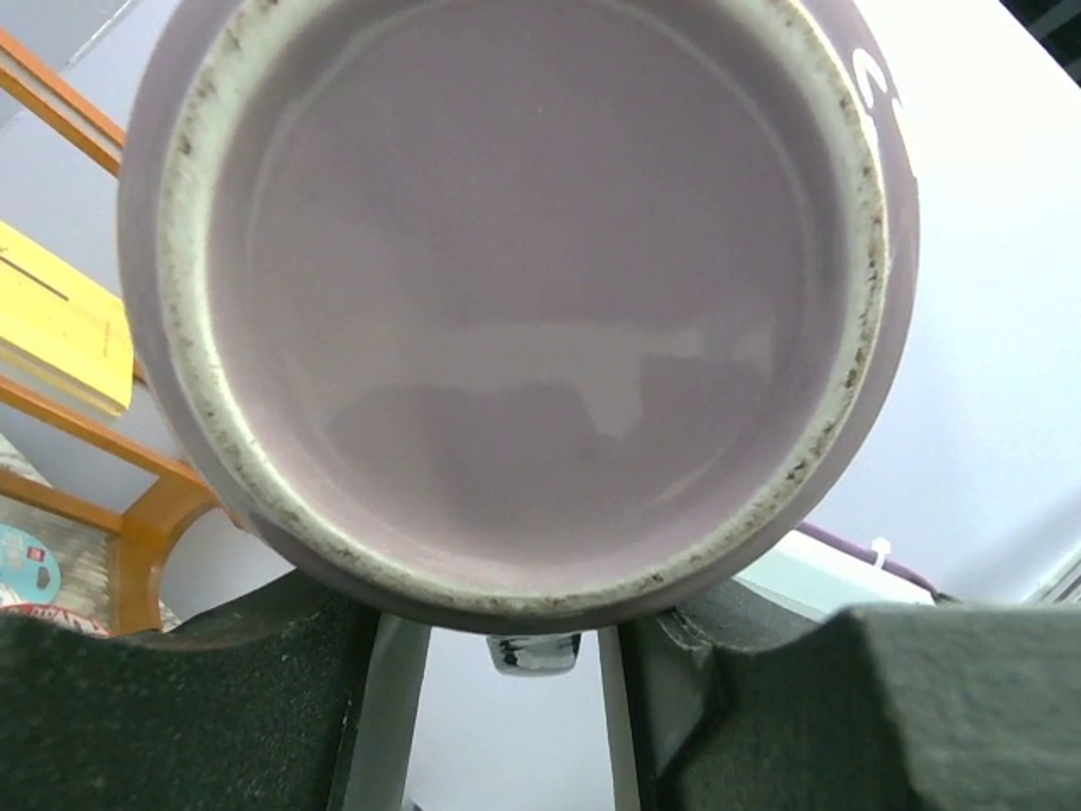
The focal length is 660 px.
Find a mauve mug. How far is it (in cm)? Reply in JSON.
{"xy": [519, 294], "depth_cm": 7.0}
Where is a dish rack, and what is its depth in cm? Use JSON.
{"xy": [137, 539], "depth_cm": 56.8}
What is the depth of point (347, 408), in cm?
7.2
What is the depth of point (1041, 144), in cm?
60.8
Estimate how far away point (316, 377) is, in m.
0.07
